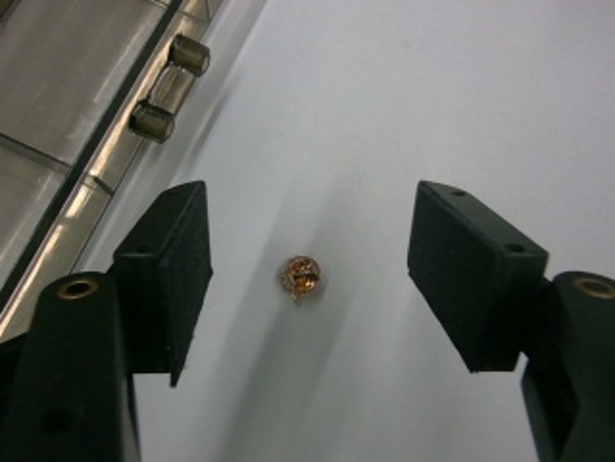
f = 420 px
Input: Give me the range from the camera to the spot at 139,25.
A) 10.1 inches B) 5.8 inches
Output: B) 5.8 inches
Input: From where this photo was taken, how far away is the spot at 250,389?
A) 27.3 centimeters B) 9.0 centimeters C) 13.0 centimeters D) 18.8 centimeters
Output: C) 13.0 centimeters
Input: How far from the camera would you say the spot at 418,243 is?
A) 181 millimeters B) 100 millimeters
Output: B) 100 millimeters
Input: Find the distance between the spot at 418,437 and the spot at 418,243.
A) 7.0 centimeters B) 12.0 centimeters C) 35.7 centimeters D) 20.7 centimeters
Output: A) 7.0 centimeters
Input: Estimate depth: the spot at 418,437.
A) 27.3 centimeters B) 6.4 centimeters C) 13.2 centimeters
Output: C) 13.2 centimeters
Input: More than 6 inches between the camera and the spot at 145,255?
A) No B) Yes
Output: A) No
